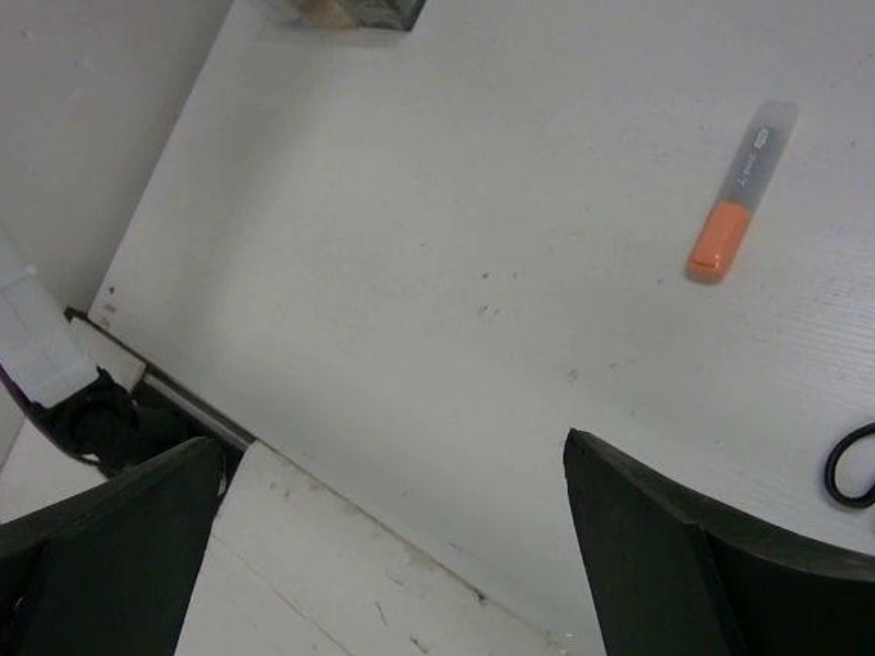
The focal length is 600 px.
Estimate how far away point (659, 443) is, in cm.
36.8
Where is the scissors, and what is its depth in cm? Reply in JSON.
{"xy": [851, 440], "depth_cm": 31.5}
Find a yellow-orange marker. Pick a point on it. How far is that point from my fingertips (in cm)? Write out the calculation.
Where the fingertips would meet: at (391, 447), depth ~ 14.9 cm
Yellow-orange marker: at (760, 152), depth ~ 37.0 cm
Forward = object depth - fingertip depth = 37.0 - 14.9 = 22.1 cm
Right of the fingertips ~ 22.2 cm
Down from the fingertips ~ -15.4 cm
Distance = sqrt(forward**2 + right**2 + down**2) = sqrt(22.1**2 + 22.2**2 + (-15.4)**2) = 34.9 cm
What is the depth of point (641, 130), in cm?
42.5
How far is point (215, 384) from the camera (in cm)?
60.1
